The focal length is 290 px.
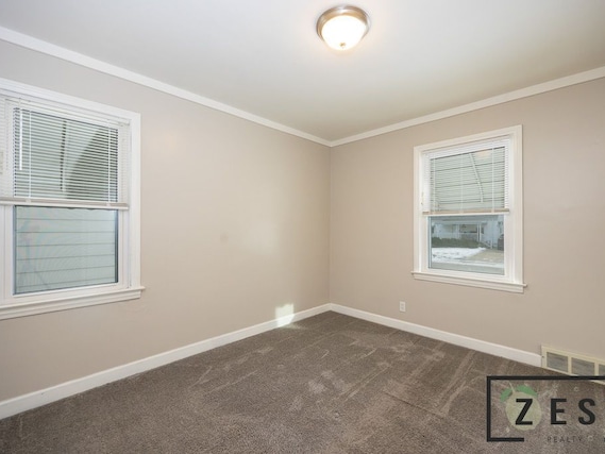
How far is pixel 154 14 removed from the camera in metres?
1.87

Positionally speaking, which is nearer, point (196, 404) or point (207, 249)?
point (196, 404)

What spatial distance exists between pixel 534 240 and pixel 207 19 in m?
3.28

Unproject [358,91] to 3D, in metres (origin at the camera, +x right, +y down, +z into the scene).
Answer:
(0.56, -1.34, 2.81)

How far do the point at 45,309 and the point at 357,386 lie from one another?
2474 millimetres

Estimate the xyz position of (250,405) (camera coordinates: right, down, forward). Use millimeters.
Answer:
(-380, 1320, 2129)

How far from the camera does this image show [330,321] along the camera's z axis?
12.8ft

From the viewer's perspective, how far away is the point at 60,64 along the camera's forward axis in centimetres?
225

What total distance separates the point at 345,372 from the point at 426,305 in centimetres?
141

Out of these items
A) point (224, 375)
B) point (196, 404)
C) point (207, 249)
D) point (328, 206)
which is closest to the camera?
point (196, 404)

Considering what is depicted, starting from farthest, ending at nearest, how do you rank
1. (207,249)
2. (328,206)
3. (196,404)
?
(328,206) → (207,249) → (196,404)

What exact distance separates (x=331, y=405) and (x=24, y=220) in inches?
104

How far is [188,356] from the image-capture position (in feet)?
9.56

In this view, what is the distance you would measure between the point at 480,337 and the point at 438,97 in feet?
8.38

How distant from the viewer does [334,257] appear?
4.39m

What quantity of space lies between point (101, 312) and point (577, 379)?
13.2ft

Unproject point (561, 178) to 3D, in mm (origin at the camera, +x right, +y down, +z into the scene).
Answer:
(2354, -443, 2493)

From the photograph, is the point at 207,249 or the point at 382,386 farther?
the point at 207,249

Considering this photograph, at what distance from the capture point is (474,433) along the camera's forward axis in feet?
5.84

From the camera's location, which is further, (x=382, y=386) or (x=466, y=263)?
(x=466, y=263)

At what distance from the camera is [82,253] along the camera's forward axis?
243 centimetres

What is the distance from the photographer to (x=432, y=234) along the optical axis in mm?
3431

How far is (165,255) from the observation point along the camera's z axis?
110 inches
